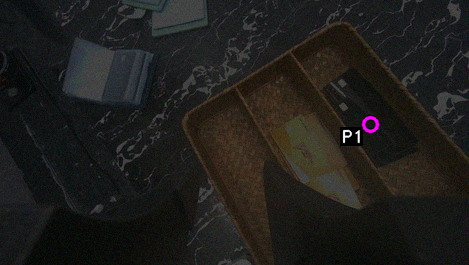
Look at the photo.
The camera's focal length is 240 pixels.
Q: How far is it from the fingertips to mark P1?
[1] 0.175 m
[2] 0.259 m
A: 2
